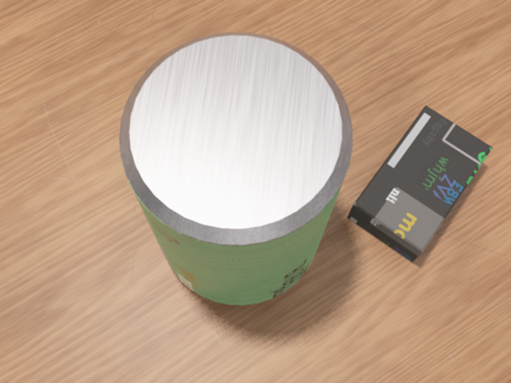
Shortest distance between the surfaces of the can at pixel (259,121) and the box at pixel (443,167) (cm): 1.3
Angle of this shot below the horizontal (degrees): 70
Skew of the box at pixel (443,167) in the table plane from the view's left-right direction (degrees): 53
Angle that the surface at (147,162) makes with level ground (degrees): 0
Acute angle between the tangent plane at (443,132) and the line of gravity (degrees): 90
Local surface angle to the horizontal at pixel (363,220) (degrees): 90
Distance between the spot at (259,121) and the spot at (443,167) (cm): 12.5
